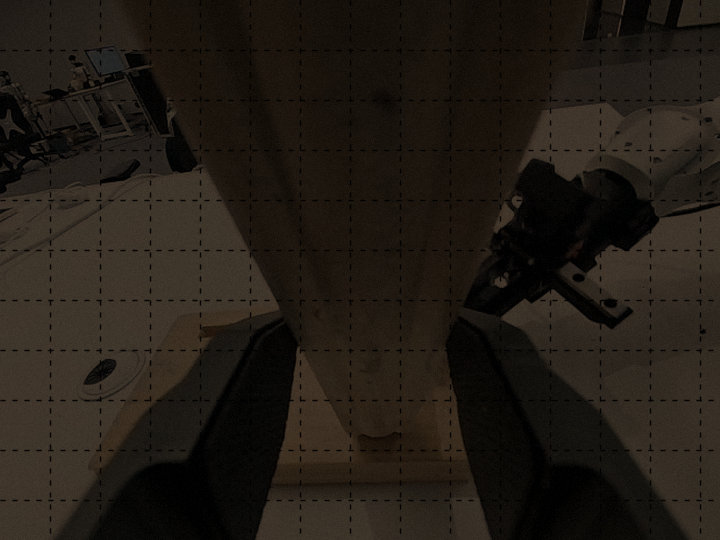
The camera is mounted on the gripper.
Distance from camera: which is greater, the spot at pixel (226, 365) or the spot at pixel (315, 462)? the spot at pixel (315, 462)
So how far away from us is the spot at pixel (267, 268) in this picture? approx. 6.4 centimetres
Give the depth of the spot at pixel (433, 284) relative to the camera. approx. 6.6 centimetres
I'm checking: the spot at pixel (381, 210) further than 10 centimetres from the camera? no
